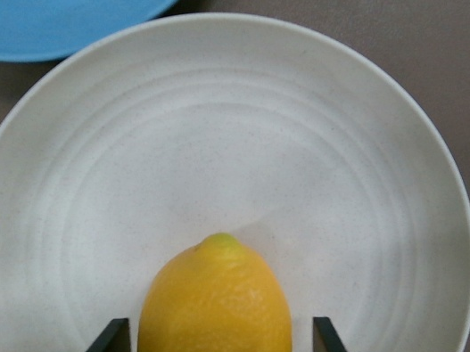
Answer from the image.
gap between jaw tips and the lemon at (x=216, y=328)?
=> 1.5 in
